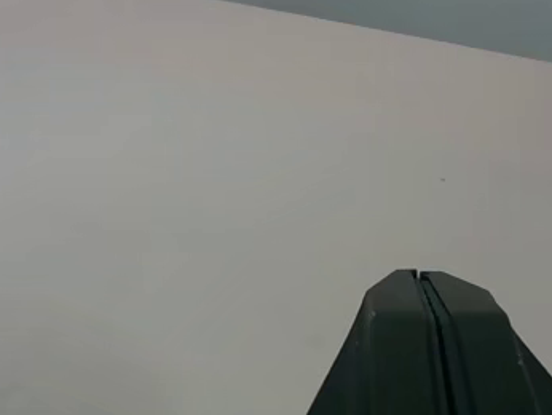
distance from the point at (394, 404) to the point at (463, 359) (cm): 1.1
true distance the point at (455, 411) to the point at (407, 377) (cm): 0.6
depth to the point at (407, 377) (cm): 6.4
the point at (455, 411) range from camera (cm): 6.2
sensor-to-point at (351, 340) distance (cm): 7.3
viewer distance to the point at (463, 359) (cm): 6.7
